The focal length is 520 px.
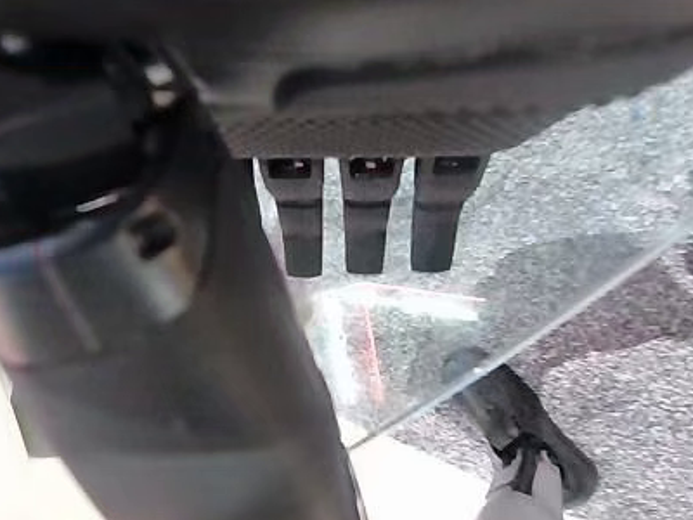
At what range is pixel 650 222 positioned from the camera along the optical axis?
0.56m

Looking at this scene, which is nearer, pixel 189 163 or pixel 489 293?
pixel 189 163

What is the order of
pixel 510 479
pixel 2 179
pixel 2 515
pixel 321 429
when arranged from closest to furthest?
pixel 2 179
pixel 321 429
pixel 2 515
pixel 510 479

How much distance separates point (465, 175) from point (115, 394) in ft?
0.25

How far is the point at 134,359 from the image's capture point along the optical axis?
62 millimetres

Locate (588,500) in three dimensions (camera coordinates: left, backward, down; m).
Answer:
(-0.280, -0.608, 0.279)

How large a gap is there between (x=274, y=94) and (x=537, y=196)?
56.7cm

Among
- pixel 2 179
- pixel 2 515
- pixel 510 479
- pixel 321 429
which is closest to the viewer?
pixel 2 179

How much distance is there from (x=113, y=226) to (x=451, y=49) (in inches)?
1.55

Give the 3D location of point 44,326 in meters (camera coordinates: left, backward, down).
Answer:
(0.035, -0.058, 0.008)

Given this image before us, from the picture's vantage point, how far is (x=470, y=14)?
0.05 m

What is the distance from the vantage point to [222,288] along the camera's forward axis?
0.07 meters

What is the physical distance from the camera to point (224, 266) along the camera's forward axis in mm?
65

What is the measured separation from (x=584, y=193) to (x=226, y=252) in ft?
1.88

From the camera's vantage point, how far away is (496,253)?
616 mm

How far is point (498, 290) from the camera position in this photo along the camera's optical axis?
0.62 metres

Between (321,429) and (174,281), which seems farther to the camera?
(321,429)

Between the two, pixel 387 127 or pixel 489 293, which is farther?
pixel 489 293

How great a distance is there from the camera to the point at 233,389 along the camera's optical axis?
0.225 feet

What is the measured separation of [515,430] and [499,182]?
277 mm

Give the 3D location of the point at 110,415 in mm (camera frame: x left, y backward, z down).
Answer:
(30, -65, 20)

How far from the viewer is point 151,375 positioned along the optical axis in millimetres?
63

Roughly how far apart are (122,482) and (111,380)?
0.02 meters
